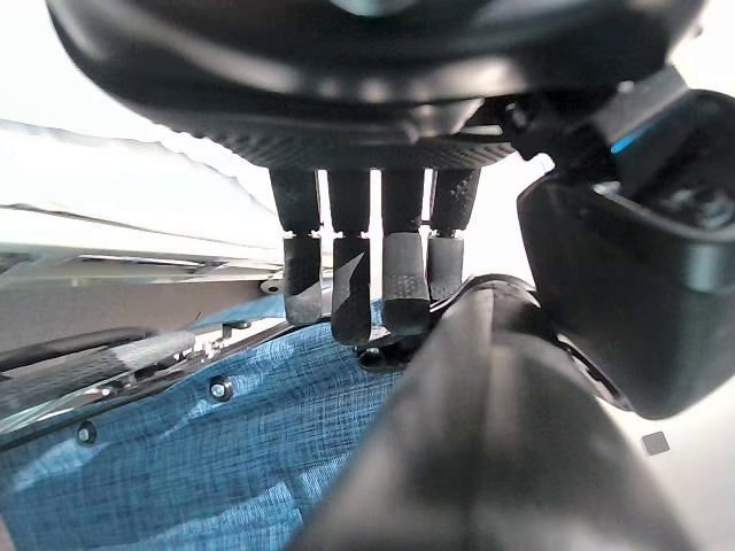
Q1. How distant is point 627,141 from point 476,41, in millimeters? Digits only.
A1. 29

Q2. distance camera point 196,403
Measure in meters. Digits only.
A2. 0.214

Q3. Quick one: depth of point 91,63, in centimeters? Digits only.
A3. 4.7

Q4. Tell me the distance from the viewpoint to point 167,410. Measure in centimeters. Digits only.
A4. 21.6

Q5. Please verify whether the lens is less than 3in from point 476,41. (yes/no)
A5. yes

